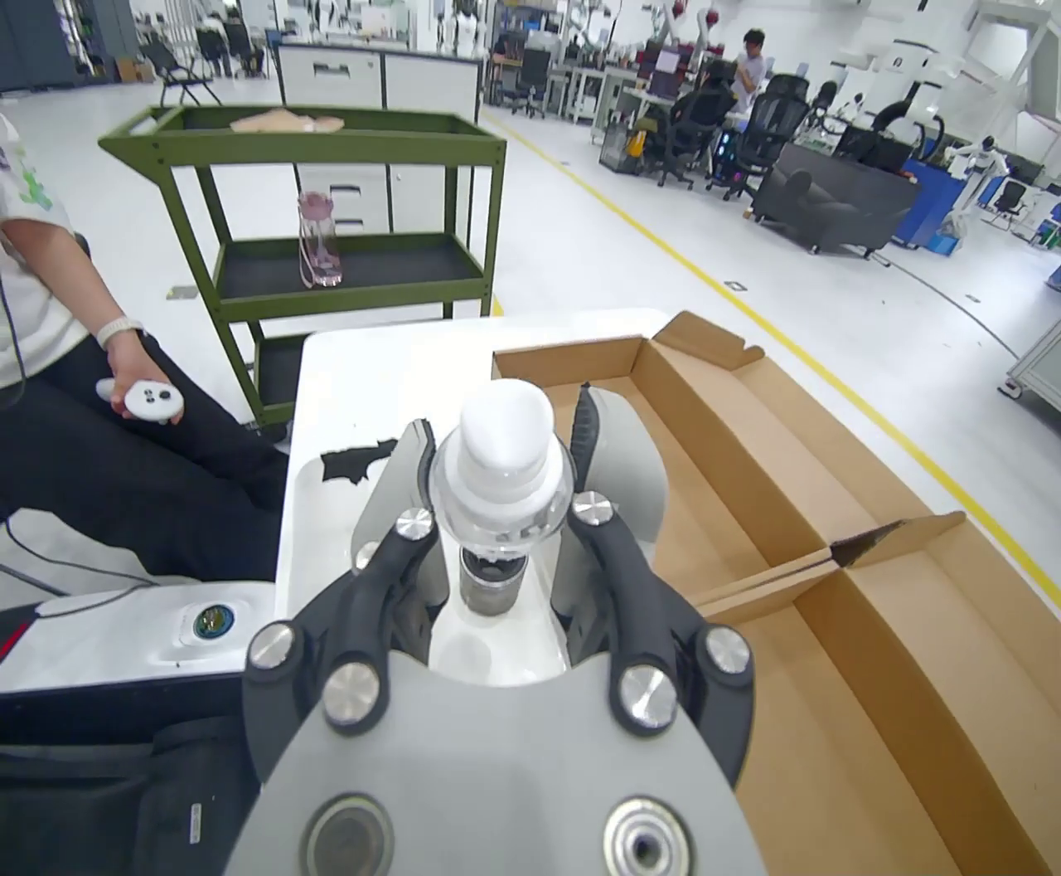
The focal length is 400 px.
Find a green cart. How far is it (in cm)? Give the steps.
Position in the image: (252, 284)
Endpoints: (194, 276), (478, 127)
Span in pixels = √((478 - 194)² + (276 - 127)²) = 321 px
Actual span ≈ 70.8 cm
Depth = focal length · actual span / span in pixels = 400 · 70.8 / 321 = 88.2 cm
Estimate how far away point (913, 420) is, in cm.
156.4
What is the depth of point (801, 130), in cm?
329.6
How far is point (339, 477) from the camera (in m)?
0.326
